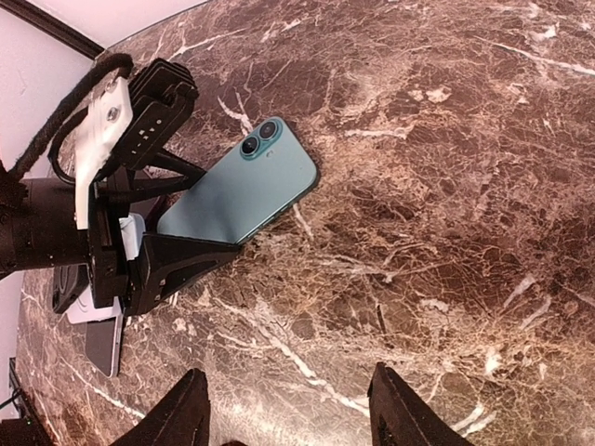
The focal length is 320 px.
- Fingers up or down in cam image for the teal phone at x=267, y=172: Up
- end effector approach offset of the teal phone: 0.15 m
- required lateral move for the teal phone: Left
